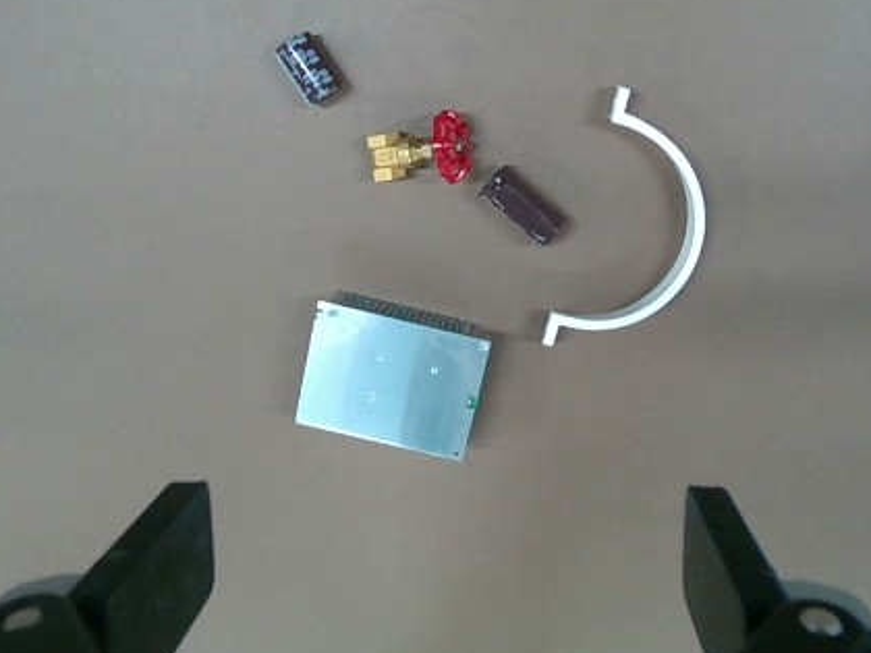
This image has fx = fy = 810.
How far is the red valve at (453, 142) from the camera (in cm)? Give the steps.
Real span ≈ 5.1 cm
Endpoints: (453, 110), (453, 183)
Apparent span = 183 − 110 = 73 px
Distance = focal length × real span / apparent span = 810 × 5.1 / 73 = 56.6 cm
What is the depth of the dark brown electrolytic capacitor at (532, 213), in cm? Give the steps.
Real span ≈ 6.4 cm
Endpoints: (492, 177), (556, 235)
Apparent span = √((556 − 492)² + (235 − 177)²) = 86 px
Distance = focal length × real span / apparent span = 810 × 6.4 / 86 = 60.3 cm
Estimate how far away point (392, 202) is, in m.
0.612
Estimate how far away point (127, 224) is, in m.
0.619
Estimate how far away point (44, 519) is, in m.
0.665
